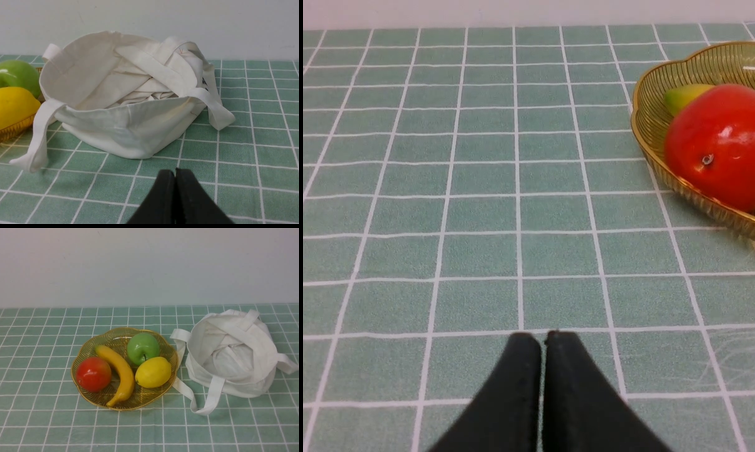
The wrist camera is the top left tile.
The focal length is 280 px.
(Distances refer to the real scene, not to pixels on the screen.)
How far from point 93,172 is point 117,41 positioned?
0.726ft

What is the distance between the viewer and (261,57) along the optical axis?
597 mm

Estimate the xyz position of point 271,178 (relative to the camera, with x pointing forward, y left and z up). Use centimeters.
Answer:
(32.4, -14.2, -7.7)

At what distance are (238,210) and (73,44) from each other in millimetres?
311

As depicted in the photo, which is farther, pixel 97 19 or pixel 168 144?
pixel 97 19

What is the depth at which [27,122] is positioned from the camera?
0.405 metres

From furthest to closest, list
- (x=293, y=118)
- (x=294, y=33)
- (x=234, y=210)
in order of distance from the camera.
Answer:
(x=294, y=33) → (x=293, y=118) → (x=234, y=210)

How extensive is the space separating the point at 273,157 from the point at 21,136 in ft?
1.144

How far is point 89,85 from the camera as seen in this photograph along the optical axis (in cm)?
43.8

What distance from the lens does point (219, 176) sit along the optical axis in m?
0.331

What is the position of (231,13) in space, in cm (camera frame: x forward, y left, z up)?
(55.4, -16.1, 19.4)

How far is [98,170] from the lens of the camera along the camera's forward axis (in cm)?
35.1

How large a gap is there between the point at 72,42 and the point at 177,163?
0.754ft

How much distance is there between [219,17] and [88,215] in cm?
44.7

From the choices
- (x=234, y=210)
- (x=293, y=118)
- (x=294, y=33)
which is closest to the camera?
(x=234, y=210)

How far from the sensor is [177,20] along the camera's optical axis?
0.583m

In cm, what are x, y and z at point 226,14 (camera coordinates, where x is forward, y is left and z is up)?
(55.6, -15.3, 19.4)

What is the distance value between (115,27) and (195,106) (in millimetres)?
330

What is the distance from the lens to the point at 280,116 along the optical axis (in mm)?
421

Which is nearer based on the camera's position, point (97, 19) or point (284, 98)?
point (284, 98)

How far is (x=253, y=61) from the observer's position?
23.01 inches

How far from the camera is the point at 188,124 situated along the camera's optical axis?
1.265ft
